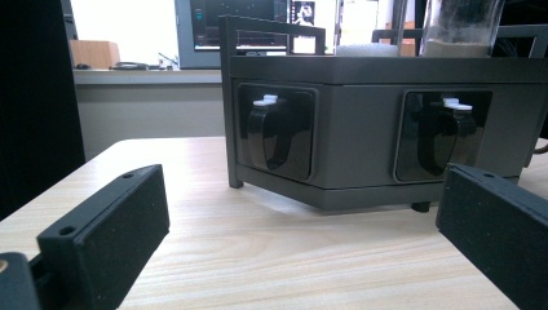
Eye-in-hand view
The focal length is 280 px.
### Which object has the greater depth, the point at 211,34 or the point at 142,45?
point at 142,45

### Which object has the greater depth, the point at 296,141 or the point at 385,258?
point at 296,141

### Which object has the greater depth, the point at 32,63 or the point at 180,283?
point at 32,63

